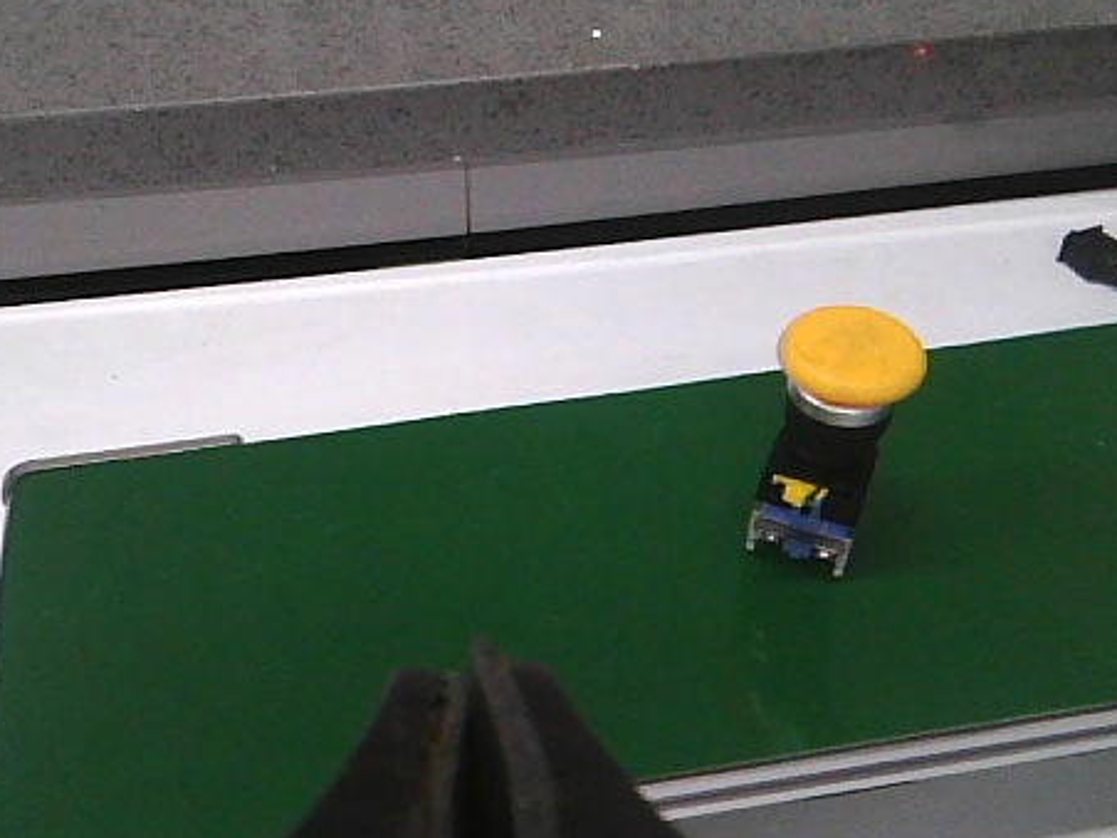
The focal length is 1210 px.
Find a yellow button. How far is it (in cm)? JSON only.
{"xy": [851, 357], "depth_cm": 31.0}
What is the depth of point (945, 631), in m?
0.35
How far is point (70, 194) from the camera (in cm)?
55.3
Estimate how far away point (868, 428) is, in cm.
31.9
